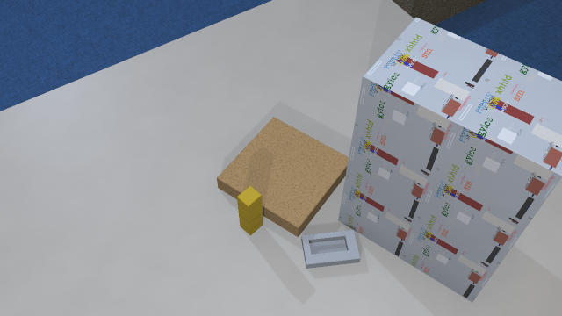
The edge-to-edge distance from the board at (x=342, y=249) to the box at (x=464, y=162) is 0.2 inches.
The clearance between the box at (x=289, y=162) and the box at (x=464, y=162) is 1.1 inches.
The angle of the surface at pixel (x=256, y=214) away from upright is 0°.
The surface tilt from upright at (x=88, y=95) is 90°.
